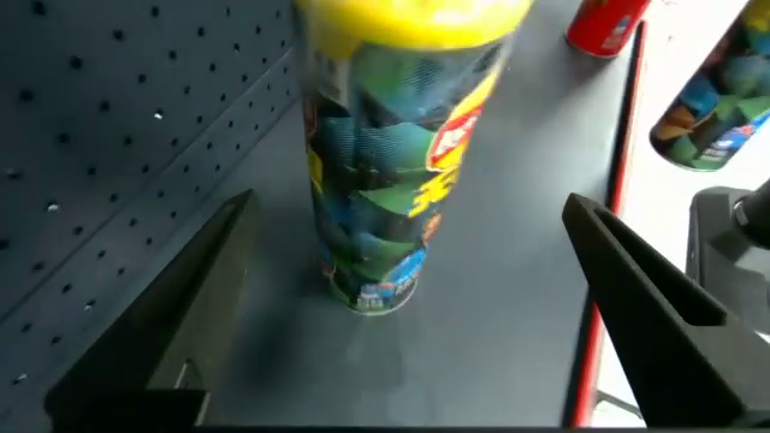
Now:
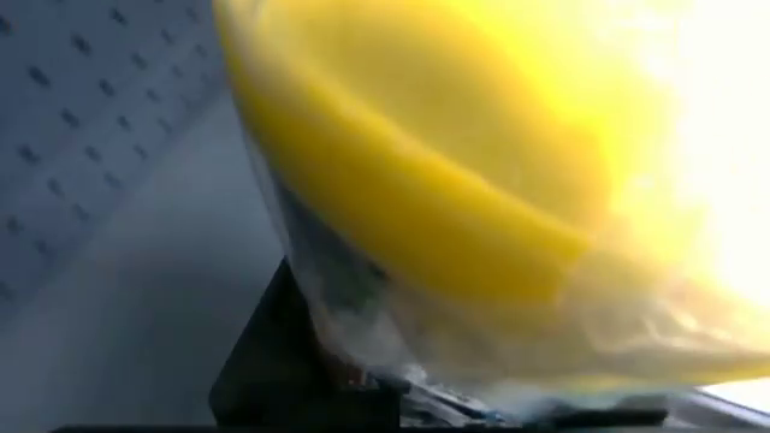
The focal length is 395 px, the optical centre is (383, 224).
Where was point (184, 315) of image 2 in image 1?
[293, 247]
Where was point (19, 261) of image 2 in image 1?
[191, 202]
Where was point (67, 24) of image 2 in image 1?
[236, 46]
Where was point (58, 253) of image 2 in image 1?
[210, 201]
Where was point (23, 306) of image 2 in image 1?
[191, 233]
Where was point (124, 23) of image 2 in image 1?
[264, 45]
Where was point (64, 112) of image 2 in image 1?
[226, 103]
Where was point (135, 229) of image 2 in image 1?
[259, 188]
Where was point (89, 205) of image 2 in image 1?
[230, 170]
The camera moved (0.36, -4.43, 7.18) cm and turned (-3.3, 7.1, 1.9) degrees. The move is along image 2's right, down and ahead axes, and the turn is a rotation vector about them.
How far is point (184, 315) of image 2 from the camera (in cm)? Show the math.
Same point in image 1: (293, 247)
Lens distortion: small
Without the rotation = (293, 247) rotated by (3.3, -7.1, -1.9) degrees = (240, 229)
Parallax in y = 229 - 315 = -86 px
Pixels from centre = 229 - 224 = 5 px
Depth = (focal length * move down - pixels from centre * move ahead) / parallax = (395 * (-4.43) - 5 * 7.18) / (-86) = (-1749.85 - 35.9) / (-86) = -1785.75 / (-86) = 20.8 cm
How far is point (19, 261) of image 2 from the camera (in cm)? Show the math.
Same point in image 1: (191, 202)
Lens distortion: small
Without the rotation = (191, 202) rotated by (3.3, -7.1, -1.9) degrees = (124, 184)
Parallax in x = 124 - 19 = 105 px
Pixels from centre = 124 - 383 = -259 px
Depth = (focal length * move right - pixels from centre * move ahead) / parallax = (395 * 0.36 - (-259) * 7.18) / 105 = (142.2 - (-1859.62)) / 105 = 2001.82 / 105 = 19.1 cm
